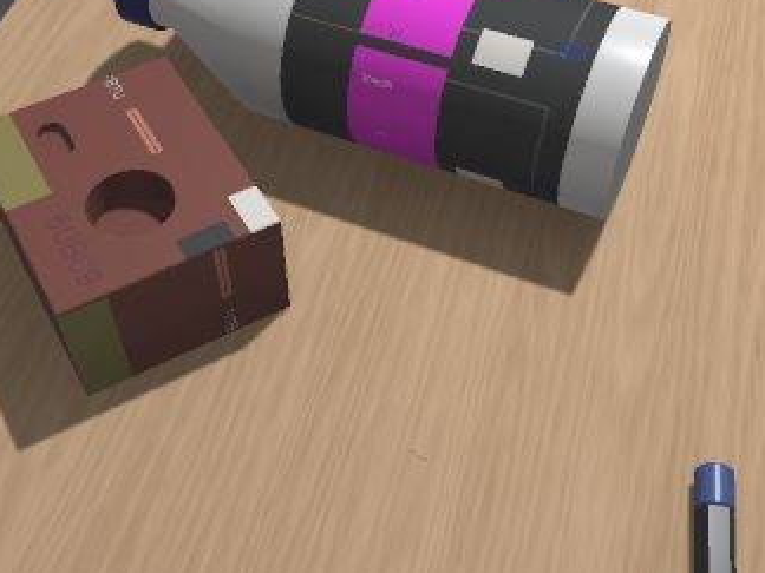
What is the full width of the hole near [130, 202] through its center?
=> 3 centimeters.
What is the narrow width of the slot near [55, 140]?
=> 1 centimeter.
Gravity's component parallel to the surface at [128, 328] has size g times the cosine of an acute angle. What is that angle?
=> 0°.
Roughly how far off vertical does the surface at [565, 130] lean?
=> 27°.
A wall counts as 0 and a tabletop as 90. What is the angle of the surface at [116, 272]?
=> 89°.
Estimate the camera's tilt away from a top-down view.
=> 38°.
